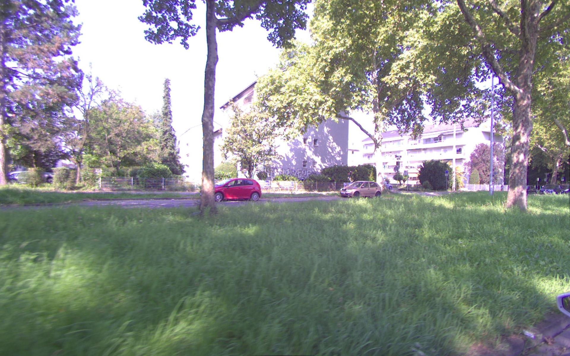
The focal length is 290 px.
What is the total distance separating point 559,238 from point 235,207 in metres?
7.57

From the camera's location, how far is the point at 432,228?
6.32 metres

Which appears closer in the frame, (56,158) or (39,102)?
(39,102)

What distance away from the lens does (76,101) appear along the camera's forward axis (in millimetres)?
21700

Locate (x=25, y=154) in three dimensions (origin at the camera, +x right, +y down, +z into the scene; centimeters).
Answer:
(-2092, -200, 2337)

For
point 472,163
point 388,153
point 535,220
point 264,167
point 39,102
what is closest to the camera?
point 535,220

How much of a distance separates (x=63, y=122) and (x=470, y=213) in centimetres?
3034

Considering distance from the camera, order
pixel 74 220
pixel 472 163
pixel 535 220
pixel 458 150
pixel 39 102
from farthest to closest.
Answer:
pixel 458 150
pixel 472 163
pixel 39 102
pixel 535 220
pixel 74 220

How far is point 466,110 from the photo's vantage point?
15.5 meters

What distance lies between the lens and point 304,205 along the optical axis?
9884 mm

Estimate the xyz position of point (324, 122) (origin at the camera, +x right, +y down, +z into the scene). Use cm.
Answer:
(484, -714, 3760)

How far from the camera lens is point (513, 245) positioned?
5155 millimetres

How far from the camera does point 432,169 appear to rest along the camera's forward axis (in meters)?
42.5

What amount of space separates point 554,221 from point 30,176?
27662 mm

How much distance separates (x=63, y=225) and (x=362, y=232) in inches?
217

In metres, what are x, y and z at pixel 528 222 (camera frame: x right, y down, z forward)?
(5.56, 0.94, 6.73)

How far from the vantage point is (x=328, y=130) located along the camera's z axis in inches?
1492

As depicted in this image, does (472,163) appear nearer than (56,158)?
No

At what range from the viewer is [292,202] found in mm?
10108

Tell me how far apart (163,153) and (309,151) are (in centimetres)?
2355

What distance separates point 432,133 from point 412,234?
70.6 meters

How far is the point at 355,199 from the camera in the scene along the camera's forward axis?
11.5 m

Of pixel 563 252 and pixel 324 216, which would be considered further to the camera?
pixel 324 216
